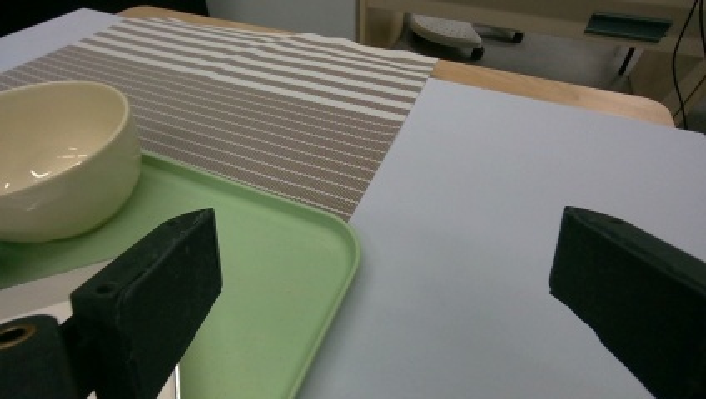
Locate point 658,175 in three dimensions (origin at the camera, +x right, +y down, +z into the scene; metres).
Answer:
(0.248, -0.019, 0.291)

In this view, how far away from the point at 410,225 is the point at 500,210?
69 millimetres

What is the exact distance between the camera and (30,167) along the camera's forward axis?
0.913ft

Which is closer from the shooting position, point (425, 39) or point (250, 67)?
point (250, 67)

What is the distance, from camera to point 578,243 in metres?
0.083

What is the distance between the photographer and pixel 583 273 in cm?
8.3

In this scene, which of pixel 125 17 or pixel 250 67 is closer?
pixel 250 67

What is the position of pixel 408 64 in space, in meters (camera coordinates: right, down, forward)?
(0.066, -0.158, 0.422)

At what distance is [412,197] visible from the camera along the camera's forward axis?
273mm

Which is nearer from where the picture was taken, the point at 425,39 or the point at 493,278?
the point at 493,278

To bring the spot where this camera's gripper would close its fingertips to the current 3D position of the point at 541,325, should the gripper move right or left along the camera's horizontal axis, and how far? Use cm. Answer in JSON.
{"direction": "right", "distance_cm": 9.8}

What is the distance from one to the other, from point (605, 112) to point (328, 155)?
309mm

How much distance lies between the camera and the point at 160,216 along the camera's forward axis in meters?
0.254

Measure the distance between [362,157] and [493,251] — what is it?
0.421ft

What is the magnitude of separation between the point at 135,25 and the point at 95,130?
32.4cm

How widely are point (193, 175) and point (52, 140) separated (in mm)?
111

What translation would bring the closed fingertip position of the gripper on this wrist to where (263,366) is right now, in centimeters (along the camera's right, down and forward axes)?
(-5.4, 7.9, 7.2)

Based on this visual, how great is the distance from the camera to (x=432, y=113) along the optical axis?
1.152 feet

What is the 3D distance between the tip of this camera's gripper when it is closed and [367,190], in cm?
16.5

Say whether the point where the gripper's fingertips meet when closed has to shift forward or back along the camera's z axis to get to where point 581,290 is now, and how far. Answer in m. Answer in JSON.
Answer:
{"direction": "back", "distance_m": 0.029}

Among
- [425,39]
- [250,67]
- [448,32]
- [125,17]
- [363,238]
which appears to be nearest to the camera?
[363,238]

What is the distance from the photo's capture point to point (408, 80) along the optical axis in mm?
395

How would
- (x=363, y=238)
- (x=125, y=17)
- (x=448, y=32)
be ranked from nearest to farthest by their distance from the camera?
(x=363, y=238) < (x=125, y=17) < (x=448, y=32)

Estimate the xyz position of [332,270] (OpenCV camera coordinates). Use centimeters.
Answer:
(-1.3, 4.4, 22.5)

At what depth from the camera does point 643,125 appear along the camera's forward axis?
33.9 centimetres

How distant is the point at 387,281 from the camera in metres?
0.222

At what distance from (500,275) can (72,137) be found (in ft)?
1.062
